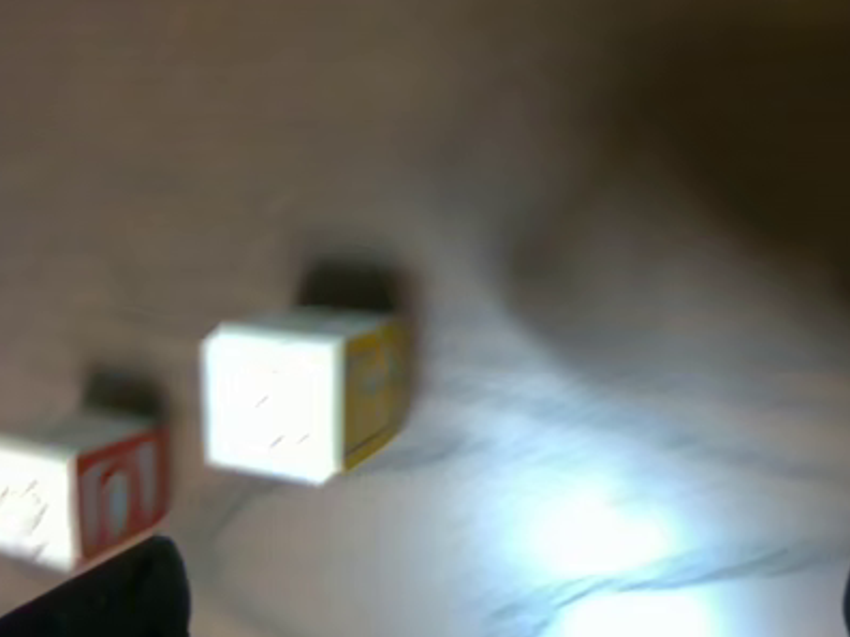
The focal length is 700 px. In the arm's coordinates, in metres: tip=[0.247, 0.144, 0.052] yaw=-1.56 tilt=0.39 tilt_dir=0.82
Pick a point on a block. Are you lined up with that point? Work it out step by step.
Block: pixel (71, 477)
Going straight down, the gripper lands at: (591, 456)
Error right in the picture ≈ -0.121 m
Error up in the picture ≈ -0.009 m
Picture right, in the arm's axes = (cos(yaw), sin(yaw)) = (cos(-1.56), sin(-1.56)) = (0.011, -1.000)
Picture up, in the arm's axes = (-sin(yaw), cos(yaw)) = (1.000, 0.011)
Move = error right × picture right + error up × picture up = -0.121 × (0.011, -1.000) + (-0.009) × (1.000, 0.011) = (-0.010, 0.121) m
Goal = tip + move = (0.247, 0.144) + (-0.010, 0.121) = (0.237, 0.265) m
Distance to move = √((-0.010)² + 0.121²) = 0.121 m
Lined up (within 0.02 m)? 0.121 ≥ 0.02, so no
